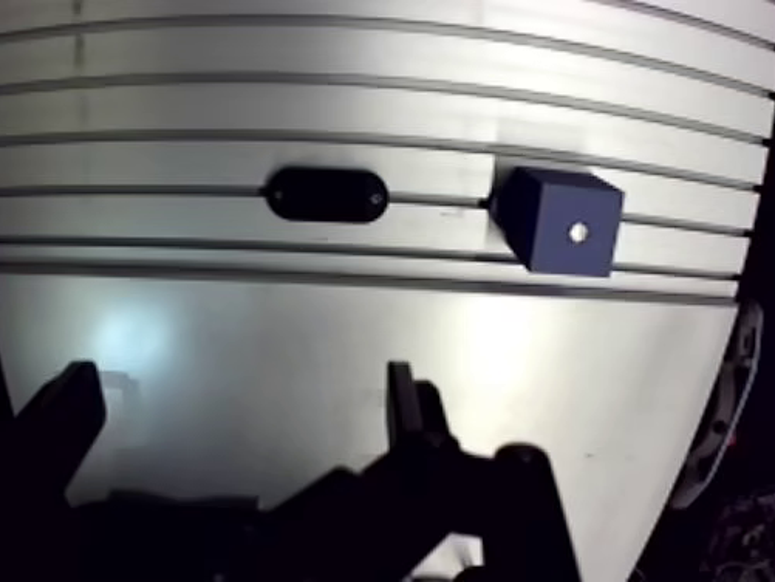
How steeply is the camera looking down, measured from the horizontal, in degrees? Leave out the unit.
69
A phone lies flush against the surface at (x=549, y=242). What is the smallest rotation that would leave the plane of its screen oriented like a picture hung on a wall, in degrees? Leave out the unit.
89
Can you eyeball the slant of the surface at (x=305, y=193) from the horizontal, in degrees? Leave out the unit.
15
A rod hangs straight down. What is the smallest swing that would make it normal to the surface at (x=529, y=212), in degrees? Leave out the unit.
79
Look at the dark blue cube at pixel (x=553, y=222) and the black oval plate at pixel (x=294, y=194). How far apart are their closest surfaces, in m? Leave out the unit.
0.09
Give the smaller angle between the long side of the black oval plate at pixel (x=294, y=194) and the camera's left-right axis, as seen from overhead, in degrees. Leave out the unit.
6
